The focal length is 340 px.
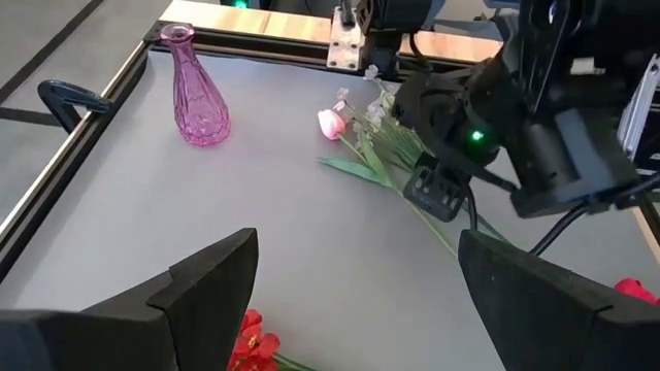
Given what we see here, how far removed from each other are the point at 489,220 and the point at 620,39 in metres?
0.254

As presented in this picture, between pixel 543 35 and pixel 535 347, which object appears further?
pixel 543 35

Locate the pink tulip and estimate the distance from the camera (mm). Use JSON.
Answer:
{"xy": [330, 123], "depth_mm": 457}

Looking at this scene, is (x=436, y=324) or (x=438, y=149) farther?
(x=436, y=324)

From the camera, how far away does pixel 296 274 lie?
13.86 inches

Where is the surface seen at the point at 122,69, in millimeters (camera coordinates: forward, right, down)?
(506, -321, -182)

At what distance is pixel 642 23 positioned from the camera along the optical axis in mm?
179

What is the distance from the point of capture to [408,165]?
444 millimetres

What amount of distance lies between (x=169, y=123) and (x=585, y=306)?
49.3cm

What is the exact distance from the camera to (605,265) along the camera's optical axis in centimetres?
38.5

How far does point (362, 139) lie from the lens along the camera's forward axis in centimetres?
45.0

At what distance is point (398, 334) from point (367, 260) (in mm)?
81

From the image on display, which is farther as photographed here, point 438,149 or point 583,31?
point 438,149

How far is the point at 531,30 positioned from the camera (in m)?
0.203

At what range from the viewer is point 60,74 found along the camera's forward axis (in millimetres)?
1753

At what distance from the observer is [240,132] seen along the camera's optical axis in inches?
17.97

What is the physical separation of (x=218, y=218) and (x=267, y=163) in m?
0.096

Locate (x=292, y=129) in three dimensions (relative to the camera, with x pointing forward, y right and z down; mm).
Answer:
(467, -56, -83)
